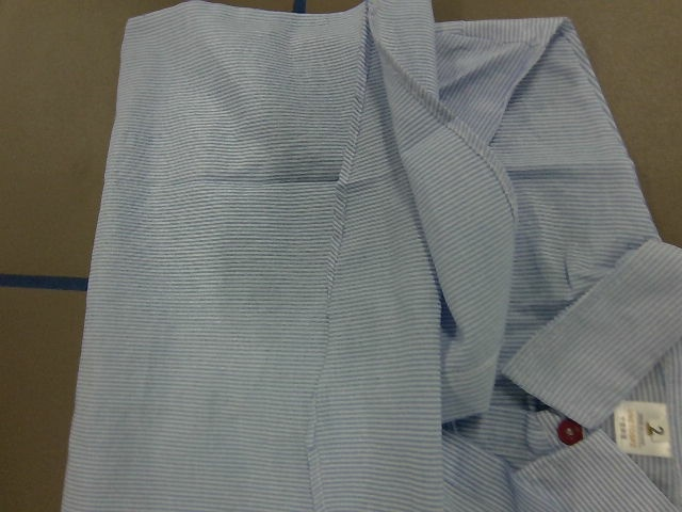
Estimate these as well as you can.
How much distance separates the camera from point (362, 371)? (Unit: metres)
0.282

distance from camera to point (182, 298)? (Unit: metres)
0.330

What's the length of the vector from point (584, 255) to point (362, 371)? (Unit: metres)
0.136

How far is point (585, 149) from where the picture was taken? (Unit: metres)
0.273

